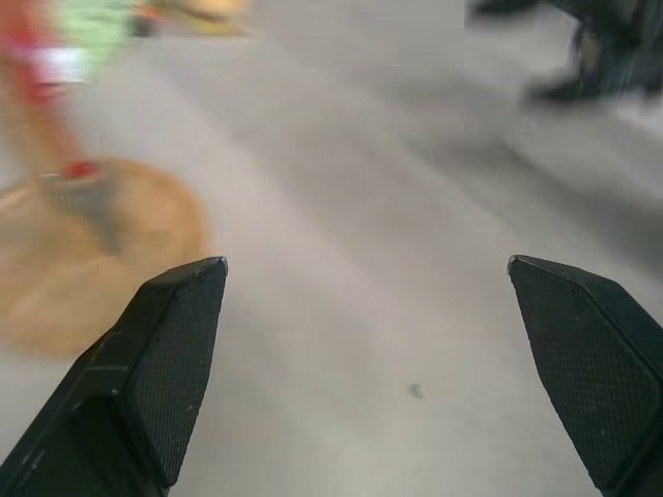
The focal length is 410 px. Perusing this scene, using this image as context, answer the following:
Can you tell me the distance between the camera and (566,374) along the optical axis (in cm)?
7.7

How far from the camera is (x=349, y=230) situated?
0.280 meters

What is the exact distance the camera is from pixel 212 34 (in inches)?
15.80

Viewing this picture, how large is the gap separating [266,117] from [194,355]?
0.292m

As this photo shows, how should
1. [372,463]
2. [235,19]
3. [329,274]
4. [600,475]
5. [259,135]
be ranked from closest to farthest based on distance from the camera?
[600,475] < [372,463] < [329,274] < [259,135] < [235,19]

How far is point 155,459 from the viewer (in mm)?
64

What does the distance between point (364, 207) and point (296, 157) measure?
0.068 metres

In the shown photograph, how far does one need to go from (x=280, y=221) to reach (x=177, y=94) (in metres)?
0.158

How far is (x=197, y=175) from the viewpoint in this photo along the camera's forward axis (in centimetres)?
28.9

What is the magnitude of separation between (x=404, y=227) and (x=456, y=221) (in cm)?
4.2

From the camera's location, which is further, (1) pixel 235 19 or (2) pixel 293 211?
(1) pixel 235 19

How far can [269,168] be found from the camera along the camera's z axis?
0.998ft

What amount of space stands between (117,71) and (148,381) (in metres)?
0.368

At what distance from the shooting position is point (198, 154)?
0.301 metres

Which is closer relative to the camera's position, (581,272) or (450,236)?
(581,272)

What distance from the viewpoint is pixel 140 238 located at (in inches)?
9.23

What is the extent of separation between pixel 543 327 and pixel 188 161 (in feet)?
0.884

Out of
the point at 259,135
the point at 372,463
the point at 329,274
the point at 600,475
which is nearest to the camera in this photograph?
the point at 600,475

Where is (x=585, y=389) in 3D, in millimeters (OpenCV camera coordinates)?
(45, 25, 71)

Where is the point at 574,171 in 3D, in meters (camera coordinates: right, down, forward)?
(0.213, -0.069, 0.356)

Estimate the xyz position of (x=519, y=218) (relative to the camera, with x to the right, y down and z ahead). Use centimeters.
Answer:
(14.3, -2.3, 31.0)

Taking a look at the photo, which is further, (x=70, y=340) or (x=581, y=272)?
(x=70, y=340)

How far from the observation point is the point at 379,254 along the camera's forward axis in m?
0.271
